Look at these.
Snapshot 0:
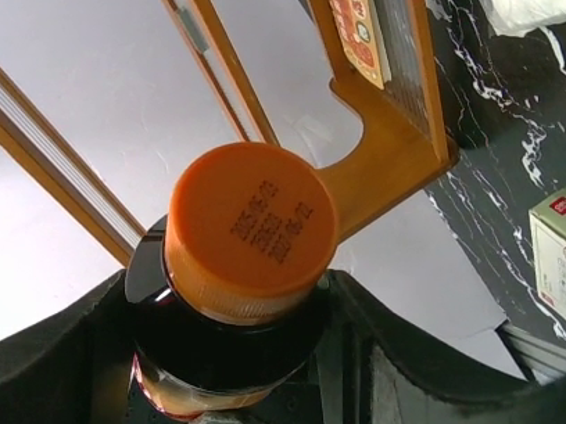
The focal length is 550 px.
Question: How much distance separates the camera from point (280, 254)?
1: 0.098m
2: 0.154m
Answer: 1: 0.098m

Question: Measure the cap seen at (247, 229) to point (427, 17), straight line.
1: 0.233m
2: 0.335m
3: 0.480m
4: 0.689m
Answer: 2: 0.335m

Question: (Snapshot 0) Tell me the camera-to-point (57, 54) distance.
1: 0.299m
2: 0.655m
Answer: 2: 0.655m

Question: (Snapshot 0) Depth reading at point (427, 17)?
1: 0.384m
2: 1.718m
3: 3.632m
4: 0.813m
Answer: 1: 0.384m

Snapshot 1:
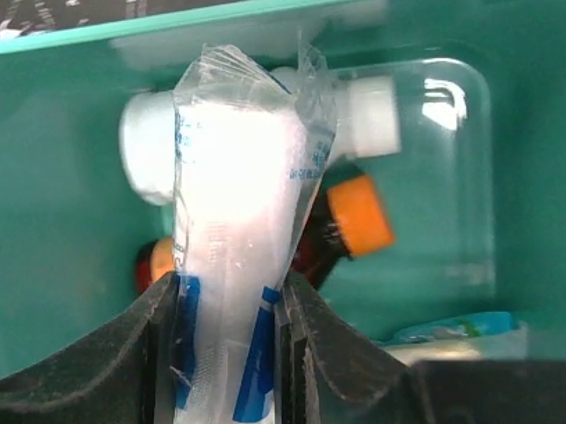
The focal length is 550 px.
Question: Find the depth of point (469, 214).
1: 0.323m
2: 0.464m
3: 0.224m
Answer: 3: 0.224m

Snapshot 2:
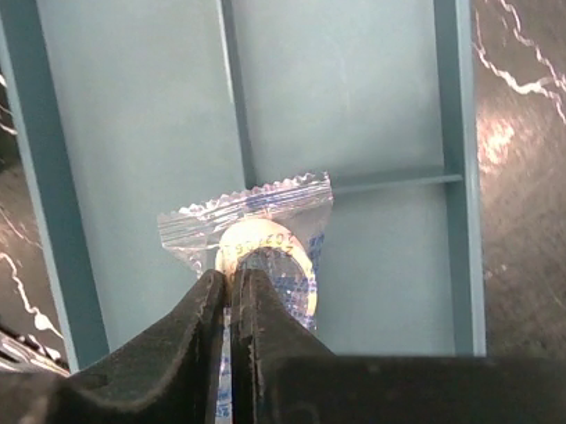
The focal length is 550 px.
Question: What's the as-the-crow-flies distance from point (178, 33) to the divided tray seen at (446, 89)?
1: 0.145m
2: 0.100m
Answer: 2: 0.100m

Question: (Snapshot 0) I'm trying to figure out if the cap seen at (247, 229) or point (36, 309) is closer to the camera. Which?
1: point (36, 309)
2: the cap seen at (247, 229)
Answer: 2: the cap seen at (247, 229)

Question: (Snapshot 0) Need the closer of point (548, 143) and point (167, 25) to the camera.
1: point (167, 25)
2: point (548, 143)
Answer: 2: point (548, 143)

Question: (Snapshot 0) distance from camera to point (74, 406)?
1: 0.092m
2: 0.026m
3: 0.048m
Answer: 1: 0.092m

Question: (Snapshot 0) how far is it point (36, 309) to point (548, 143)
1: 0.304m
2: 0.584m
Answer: 2: 0.584m

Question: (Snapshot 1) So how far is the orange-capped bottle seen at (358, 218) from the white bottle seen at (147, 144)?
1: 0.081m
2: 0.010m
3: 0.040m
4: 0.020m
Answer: 1: 0.081m

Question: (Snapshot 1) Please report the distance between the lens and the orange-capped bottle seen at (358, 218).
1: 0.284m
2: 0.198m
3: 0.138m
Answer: 2: 0.198m

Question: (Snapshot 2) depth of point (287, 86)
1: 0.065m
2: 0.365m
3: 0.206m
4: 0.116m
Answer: 3: 0.206m

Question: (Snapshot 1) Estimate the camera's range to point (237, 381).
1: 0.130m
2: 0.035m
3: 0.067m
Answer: 1: 0.130m

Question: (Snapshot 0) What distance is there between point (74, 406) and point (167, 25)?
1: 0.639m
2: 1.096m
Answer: 1: 0.639m

